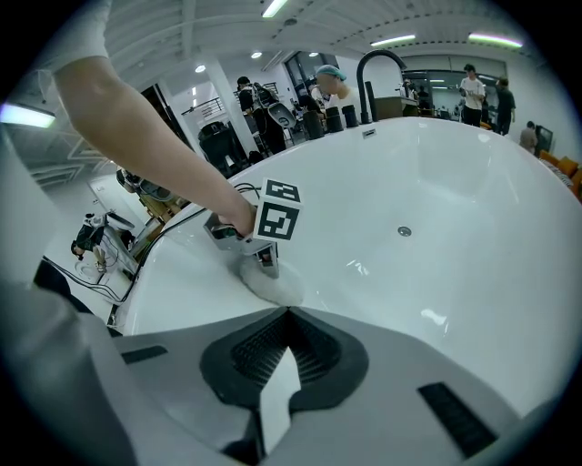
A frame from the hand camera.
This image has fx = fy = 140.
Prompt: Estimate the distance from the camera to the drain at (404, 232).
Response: Maybe 528 mm.

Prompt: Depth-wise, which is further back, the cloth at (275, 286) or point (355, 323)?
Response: That's the cloth at (275, 286).

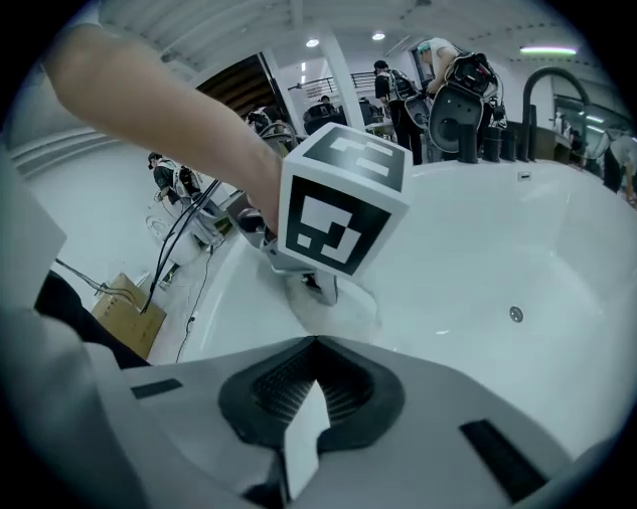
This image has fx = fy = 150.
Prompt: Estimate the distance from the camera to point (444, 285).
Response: Maybe 316 mm.

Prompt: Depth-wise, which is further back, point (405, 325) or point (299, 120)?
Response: That's point (299, 120).

